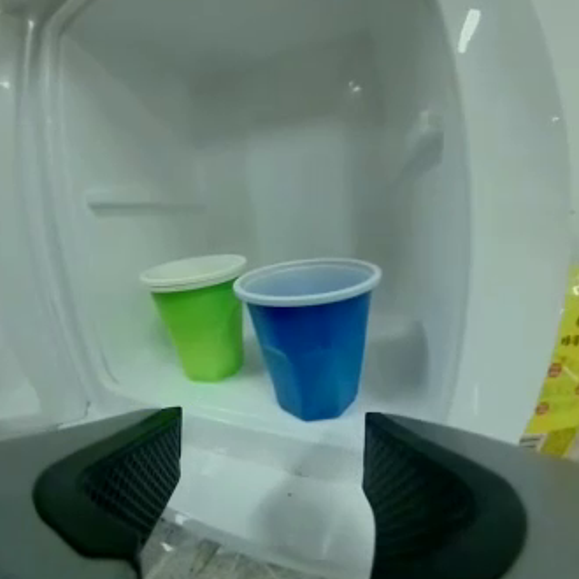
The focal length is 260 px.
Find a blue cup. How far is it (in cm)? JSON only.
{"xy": [313, 339], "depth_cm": 11.7}
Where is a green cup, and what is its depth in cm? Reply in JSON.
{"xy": [202, 316], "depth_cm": 16.0}
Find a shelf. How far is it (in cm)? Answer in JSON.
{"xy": [221, 399], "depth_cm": 16.1}
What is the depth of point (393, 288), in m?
0.22
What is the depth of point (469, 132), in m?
0.07
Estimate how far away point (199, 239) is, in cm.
28.6
